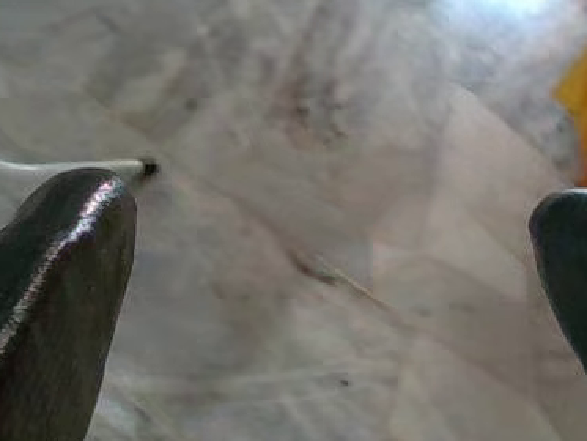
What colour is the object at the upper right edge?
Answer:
It is orange-yellow.
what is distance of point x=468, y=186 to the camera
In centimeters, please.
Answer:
Around 101.1 centimetres.
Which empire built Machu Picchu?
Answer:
Machu Picchu was built by the Inca Empire.
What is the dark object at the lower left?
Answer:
A gripper finger
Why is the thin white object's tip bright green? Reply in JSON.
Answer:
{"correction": "The tip of the thin white object is dark, not bright green."}
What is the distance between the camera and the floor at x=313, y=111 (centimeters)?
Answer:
Around 104.5 centimetres.
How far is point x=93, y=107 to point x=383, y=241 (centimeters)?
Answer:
Around 48.7 centimetres.
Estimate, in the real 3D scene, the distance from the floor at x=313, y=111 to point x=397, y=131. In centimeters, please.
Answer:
Around 14.4 centimetres.
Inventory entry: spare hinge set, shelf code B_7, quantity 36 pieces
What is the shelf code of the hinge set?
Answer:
The shelf code of the hinge set is B_7.
